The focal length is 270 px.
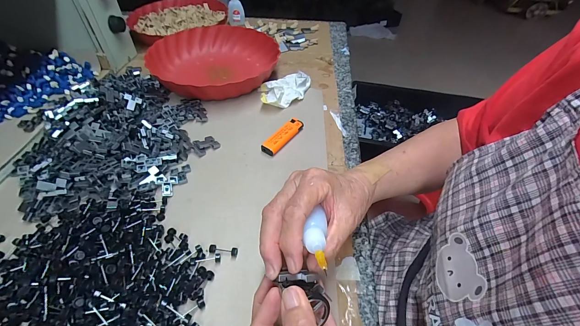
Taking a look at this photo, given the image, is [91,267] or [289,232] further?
[91,267]

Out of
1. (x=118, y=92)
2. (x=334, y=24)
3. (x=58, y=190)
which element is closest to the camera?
(x=58, y=190)

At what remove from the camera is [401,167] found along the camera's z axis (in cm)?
31.8

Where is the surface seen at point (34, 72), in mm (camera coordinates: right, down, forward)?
(-457, -162, 490)

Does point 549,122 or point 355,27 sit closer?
point 549,122

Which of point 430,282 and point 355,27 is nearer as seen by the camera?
point 430,282

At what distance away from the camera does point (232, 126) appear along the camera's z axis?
1.490 ft

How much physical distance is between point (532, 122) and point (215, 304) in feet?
1.036

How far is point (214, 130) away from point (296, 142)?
134 millimetres

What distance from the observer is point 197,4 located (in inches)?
29.51

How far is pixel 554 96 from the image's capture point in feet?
0.677

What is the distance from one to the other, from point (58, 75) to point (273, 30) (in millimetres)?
465

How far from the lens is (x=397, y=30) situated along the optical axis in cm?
250.6

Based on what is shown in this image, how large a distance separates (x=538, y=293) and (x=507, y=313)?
22 millimetres

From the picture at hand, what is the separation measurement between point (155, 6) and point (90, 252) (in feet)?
2.352

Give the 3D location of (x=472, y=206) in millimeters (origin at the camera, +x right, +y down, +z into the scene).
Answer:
(151, 36, 227)

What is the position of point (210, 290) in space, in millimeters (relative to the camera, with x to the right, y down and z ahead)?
(-78, 125, 269)

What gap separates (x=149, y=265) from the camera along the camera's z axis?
0.274 m

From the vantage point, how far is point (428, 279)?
0.810 ft

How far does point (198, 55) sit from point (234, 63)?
0.259ft

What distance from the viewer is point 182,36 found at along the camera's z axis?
22.96 inches

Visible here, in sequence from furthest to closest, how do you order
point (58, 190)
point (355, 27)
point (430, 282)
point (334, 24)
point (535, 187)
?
point (355, 27) > point (334, 24) > point (58, 190) > point (430, 282) > point (535, 187)

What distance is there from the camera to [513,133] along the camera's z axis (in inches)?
9.15
